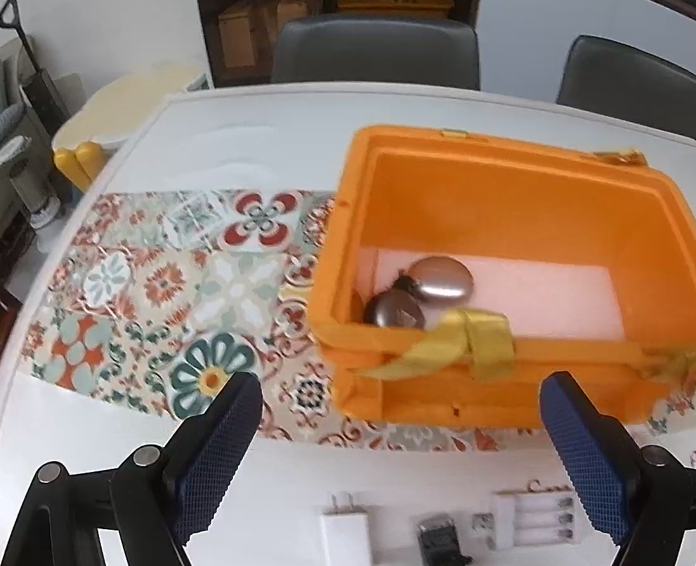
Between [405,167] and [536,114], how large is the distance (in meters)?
0.43

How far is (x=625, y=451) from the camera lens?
6.5 centimetres

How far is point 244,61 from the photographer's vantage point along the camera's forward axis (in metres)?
1.17

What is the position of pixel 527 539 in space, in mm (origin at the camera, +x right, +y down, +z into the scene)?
(132, 204, 234)

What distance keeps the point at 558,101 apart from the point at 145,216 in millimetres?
740

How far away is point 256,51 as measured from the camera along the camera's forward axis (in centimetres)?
114.7

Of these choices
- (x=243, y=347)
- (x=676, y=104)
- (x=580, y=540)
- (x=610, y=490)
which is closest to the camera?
(x=610, y=490)

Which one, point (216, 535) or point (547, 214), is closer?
point (216, 535)

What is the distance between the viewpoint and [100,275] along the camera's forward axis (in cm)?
41.5

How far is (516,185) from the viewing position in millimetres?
298

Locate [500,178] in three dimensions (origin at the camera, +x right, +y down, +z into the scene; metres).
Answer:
(0.125, -0.086, 0.296)

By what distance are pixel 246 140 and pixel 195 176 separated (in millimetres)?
98

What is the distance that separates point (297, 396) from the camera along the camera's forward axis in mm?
323

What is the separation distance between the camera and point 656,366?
6.59 inches

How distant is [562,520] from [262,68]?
1.43 m

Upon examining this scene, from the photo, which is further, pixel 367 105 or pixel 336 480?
pixel 367 105

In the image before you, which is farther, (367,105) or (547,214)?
(367,105)

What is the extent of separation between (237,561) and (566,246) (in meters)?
0.41

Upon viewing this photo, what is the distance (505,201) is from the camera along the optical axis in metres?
0.31

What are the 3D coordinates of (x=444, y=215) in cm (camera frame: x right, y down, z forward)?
(8.7, -6.1, 34.2)

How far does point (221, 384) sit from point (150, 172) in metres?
0.37

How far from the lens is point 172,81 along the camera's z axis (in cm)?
126.3

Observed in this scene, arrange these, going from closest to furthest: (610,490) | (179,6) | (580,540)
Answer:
(610,490)
(580,540)
(179,6)
